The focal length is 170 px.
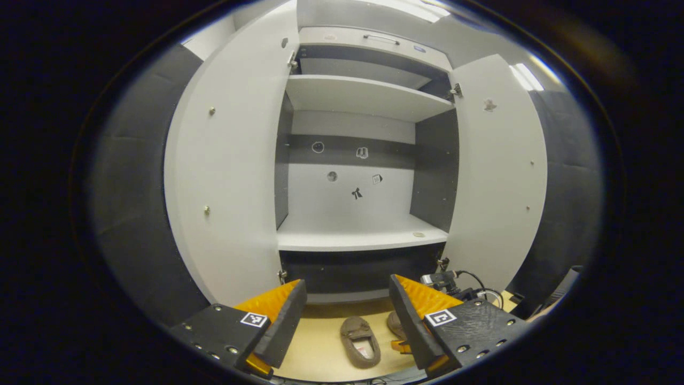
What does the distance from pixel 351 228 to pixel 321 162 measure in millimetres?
299

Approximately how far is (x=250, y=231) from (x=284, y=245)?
14.3 cm

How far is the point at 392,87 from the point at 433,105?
0.562 feet

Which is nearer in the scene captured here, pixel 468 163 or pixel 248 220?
pixel 248 220

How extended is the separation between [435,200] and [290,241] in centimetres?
45.9

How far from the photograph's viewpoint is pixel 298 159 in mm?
599

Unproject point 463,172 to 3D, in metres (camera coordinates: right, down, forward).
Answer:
(0.335, -0.069, 0.392)

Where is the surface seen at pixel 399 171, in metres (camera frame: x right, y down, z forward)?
(0.229, -0.108, 0.668)

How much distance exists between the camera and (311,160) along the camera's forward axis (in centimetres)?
60.8

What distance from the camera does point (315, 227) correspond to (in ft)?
1.532

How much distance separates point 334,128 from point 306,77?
26.9cm

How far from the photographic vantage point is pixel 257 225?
9.15 inches

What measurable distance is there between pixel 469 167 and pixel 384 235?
314 millimetres

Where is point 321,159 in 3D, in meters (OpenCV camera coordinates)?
(-0.080, -0.146, 0.614)

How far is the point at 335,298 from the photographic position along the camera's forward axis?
1.254 feet

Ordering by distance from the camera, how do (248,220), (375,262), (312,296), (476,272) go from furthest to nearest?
1. (375,262)
2. (312,296)
3. (476,272)
4. (248,220)

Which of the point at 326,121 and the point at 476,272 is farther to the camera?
the point at 326,121

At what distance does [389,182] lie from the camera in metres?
0.670

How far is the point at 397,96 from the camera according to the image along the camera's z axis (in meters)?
0.430

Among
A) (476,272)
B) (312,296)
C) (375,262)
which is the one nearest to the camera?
(476,272)

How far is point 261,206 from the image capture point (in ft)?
0.831

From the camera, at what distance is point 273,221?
0.323 meters

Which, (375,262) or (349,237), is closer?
(349,237)
